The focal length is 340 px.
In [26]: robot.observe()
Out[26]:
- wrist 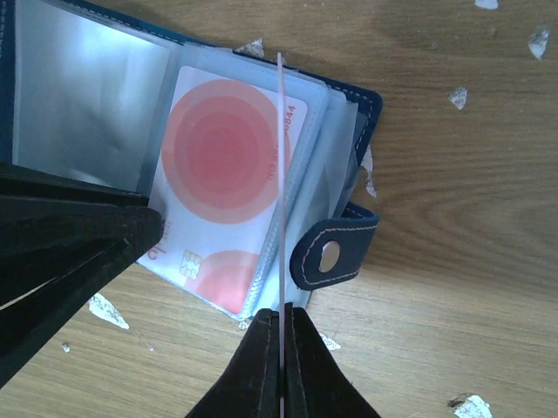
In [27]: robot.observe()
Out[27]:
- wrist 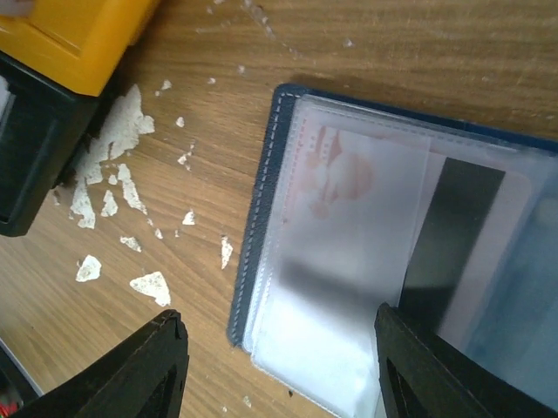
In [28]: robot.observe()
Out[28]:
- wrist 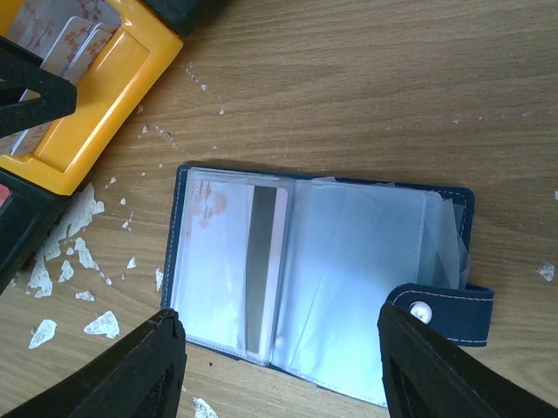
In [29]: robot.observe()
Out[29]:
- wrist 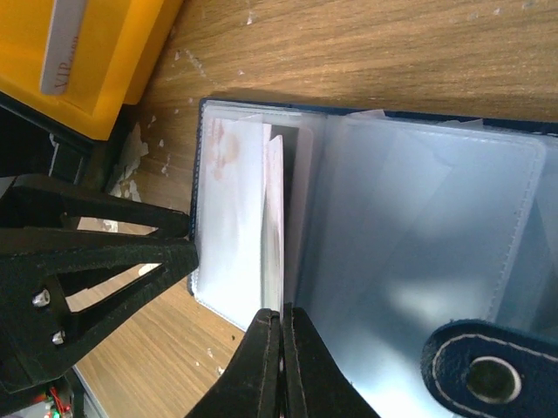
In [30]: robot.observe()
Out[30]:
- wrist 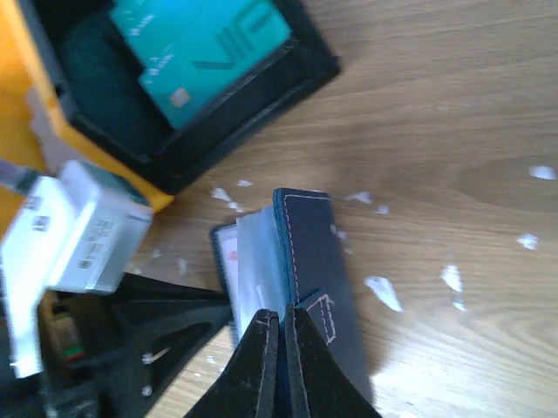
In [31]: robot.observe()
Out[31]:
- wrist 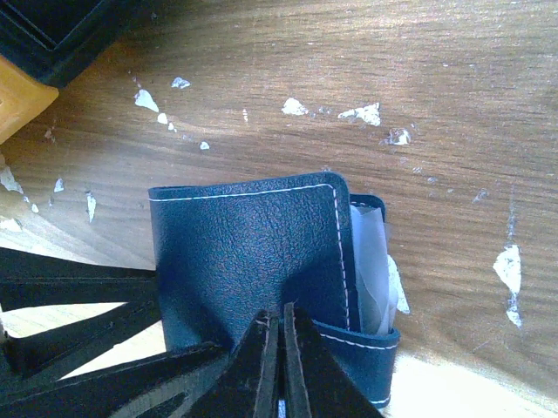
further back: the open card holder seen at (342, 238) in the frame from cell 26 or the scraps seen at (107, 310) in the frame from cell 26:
the scraps
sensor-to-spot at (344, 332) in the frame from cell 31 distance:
3.7in
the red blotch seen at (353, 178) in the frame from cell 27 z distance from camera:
3.7in
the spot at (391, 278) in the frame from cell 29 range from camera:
3.8in
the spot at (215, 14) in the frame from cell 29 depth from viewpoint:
6.3in
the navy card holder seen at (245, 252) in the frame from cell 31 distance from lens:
4.1in
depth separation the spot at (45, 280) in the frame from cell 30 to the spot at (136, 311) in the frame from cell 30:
1.4in
